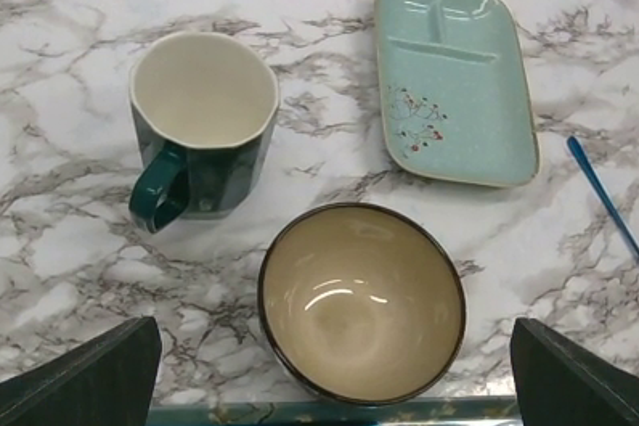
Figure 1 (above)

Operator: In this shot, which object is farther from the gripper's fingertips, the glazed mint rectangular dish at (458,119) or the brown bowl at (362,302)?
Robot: the glazed mint rectangular dish
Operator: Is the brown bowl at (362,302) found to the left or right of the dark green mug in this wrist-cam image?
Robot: right
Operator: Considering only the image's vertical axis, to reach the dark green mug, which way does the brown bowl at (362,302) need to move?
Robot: up
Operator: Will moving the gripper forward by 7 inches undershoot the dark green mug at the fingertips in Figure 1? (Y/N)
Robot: Y
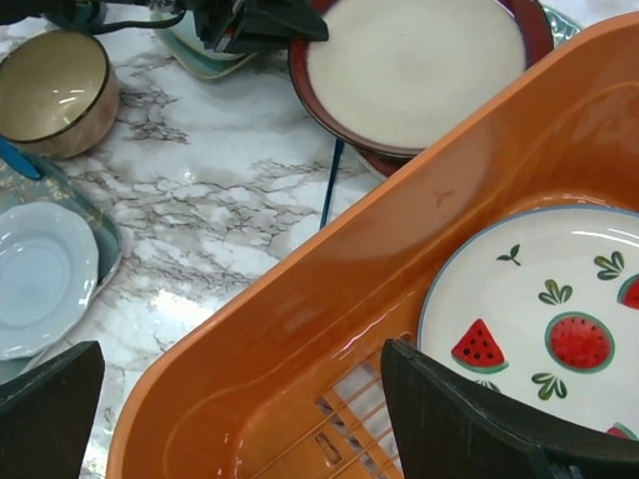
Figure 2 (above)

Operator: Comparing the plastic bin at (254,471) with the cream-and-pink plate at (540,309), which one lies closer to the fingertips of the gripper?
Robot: the plastic bin
